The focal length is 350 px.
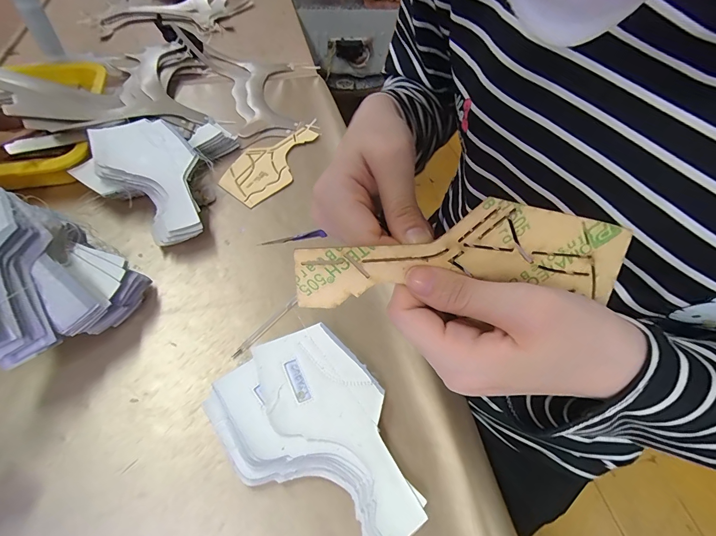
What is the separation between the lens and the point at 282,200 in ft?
1.44

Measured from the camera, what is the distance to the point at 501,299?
0.500ft

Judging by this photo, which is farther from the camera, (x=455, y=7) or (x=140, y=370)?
(x=140, y=370)

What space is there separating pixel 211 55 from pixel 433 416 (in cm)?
71.6

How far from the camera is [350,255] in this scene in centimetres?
16.9

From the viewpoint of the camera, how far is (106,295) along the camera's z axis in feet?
0.98

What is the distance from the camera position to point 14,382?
0.29 meters

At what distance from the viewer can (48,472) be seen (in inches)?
10.09

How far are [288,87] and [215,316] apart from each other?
1.448 ft

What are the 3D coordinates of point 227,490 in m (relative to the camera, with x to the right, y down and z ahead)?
(-0.096, 0.163, 0.260)

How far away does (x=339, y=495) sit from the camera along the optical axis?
26.3cm

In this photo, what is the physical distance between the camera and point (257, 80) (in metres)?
0.61

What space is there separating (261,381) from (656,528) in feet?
3.58

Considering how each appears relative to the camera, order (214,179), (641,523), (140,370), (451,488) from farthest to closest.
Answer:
(641,523), (214,179), (140,370), (451,488)

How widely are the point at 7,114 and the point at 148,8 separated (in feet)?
1.88

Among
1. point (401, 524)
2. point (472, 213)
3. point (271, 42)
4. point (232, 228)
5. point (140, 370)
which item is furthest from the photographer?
point (271, 42)

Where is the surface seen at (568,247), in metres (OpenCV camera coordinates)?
(0.103, -0.010, 0.174)

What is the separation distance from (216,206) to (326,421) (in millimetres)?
286

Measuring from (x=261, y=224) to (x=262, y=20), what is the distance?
2.052ft

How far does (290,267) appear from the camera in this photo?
0.38 metres

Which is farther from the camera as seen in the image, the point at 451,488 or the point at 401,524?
the point at 451,488

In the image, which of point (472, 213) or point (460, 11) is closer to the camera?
point (472, 213)

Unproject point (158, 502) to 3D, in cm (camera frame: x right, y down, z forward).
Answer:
(-14.2, 16.7, 25.2)
